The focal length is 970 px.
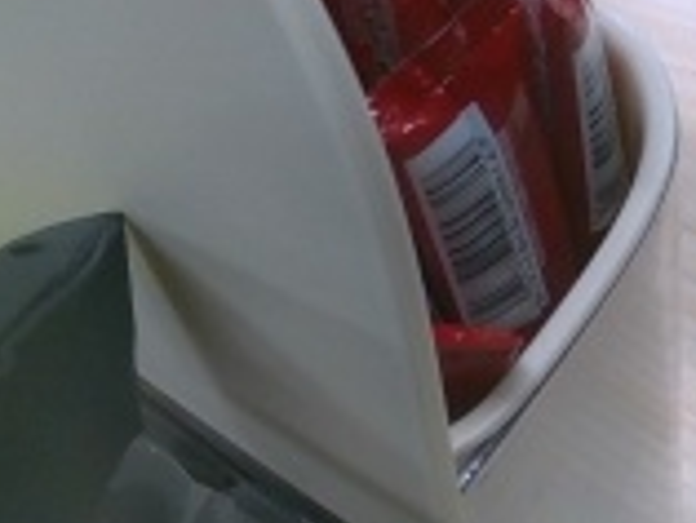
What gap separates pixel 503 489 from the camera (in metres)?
0.104

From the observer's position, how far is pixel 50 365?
7.8 cm

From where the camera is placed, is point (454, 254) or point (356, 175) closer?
point (356, 175)

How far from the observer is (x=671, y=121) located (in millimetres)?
118

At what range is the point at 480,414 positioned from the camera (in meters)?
0.101

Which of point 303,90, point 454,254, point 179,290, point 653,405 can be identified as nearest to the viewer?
point 303,90

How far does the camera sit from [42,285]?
0.079 meters

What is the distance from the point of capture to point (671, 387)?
154 mm

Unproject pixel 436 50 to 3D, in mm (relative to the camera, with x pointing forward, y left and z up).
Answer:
(107, -10, 24)

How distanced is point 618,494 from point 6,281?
0.099 m

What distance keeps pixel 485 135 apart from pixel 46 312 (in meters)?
0.055

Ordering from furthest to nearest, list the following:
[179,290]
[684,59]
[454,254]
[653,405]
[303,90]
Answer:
1. [684,59]
2. [653,405]
3. [454,254]
4. [179,290]
5. [303,90]

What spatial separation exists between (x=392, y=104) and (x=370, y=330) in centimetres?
3.3

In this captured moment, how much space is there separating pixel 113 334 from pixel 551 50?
61 millimetres

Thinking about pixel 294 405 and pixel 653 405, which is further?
pixel 653 405

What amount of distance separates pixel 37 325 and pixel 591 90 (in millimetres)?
72

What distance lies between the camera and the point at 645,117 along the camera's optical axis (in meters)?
0.121

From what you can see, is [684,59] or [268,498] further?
[684,59]

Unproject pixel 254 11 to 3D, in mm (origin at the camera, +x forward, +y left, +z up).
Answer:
(69, 7, 18)

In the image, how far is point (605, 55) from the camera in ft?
0.397

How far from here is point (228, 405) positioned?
11.7 centimetres

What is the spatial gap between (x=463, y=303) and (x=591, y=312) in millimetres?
20

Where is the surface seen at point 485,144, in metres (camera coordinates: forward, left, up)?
(0.111, -0.016, 0.014)
